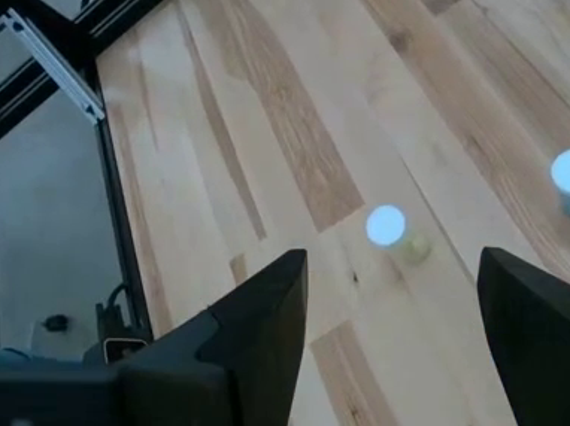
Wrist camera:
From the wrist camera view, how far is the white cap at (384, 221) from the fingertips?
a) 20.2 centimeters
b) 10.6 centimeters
a
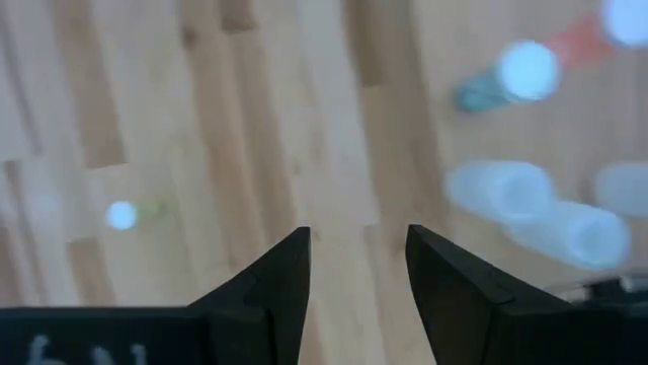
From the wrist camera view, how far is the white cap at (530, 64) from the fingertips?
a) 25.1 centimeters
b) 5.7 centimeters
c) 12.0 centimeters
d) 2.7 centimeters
c
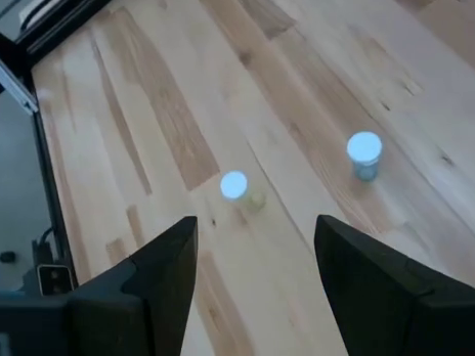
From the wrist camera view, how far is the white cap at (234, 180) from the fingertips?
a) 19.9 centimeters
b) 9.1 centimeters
a
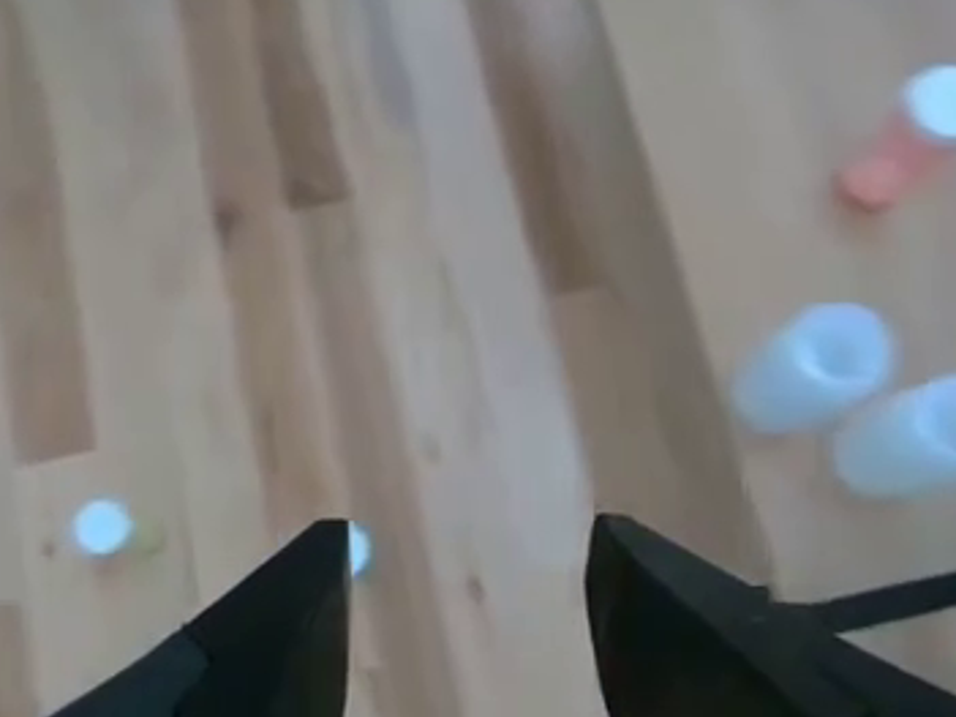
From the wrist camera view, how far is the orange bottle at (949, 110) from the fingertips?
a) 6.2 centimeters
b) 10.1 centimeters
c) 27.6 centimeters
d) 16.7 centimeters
c
